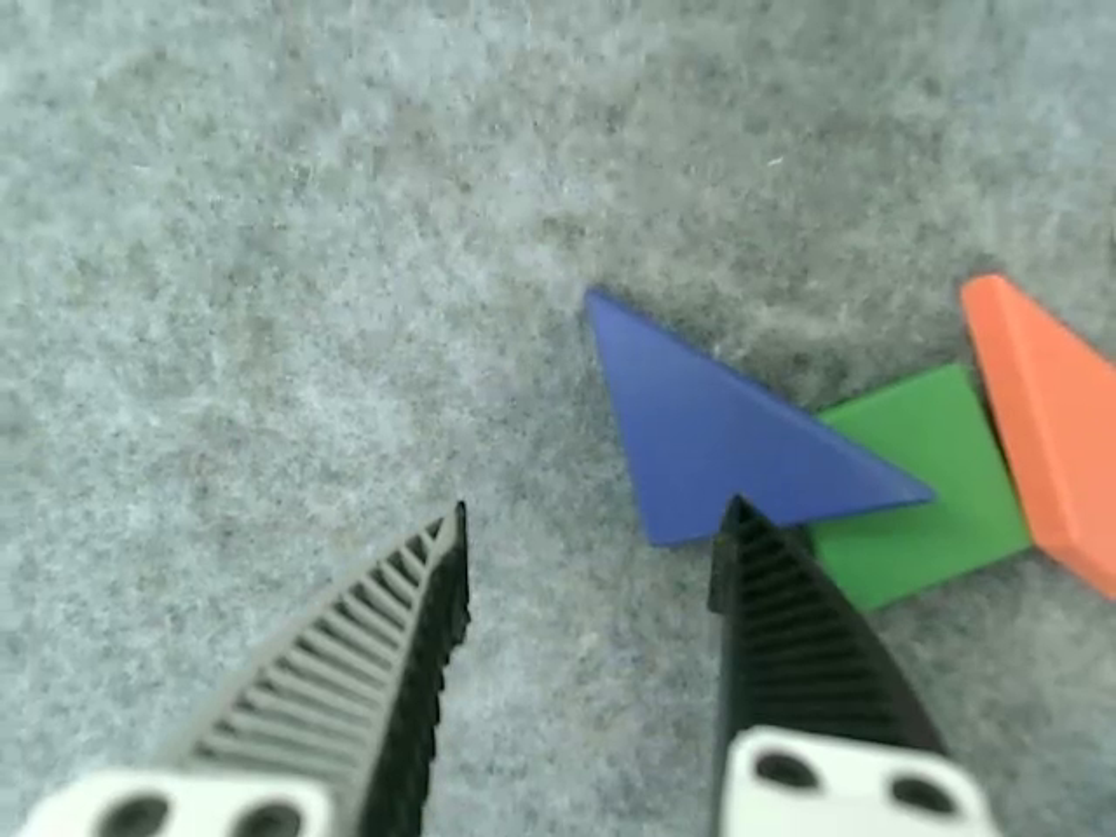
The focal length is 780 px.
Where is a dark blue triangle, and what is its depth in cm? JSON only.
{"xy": [707, 436], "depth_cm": 13.6}
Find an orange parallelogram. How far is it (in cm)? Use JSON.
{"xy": [1052, 387], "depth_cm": 13.3}
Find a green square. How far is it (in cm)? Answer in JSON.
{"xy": [925, 422], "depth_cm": 13.9}
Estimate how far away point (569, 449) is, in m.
0.152
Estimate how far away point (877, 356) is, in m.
0.150
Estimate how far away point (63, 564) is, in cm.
15.6
